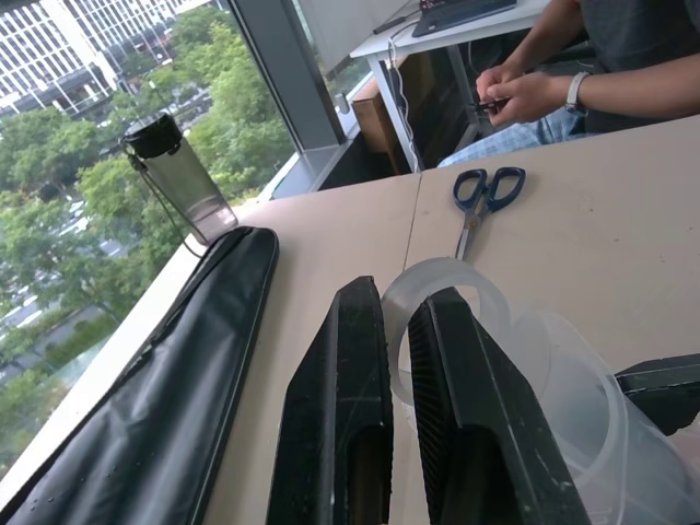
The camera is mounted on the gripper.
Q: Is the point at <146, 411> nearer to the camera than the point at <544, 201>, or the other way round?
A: point at <146, 411>
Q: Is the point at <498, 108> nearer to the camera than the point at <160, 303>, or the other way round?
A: point at <160, 303>
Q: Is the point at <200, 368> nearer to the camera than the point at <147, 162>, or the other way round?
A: point at <200, 368>
